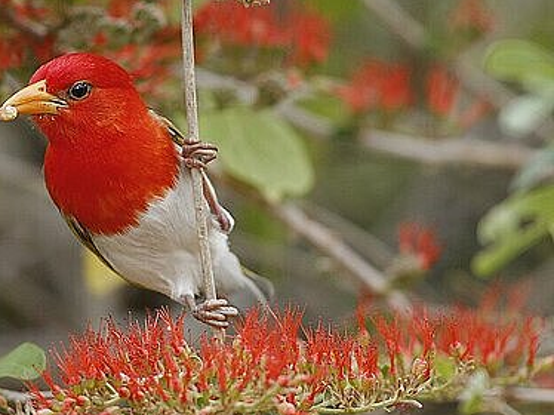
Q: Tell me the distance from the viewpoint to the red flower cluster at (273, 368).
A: 55.5 cm
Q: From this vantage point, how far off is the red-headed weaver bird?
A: 63.0 cm
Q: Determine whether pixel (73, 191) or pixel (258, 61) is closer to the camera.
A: Pixel (73, 191)
